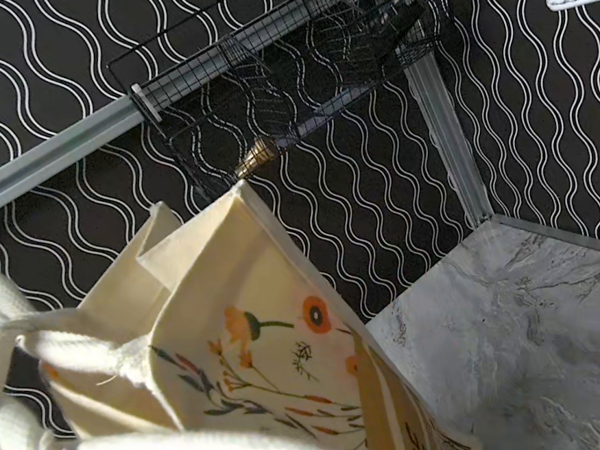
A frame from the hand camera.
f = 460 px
- camera-to-spot at (25, 143) distance: 60.1 centimetres
- camera-to-spot at (405, 45) distance: 61.6 centimetres
- camera depth of the spot at (206, 44): 63.3 centimetres
- distance from the spot at (25, 143) to the spot at (87, 219): 9.4 centimetres
- more remote of the spot at (363, 286) and the spot at (165, 153): the spot at (363, 286)
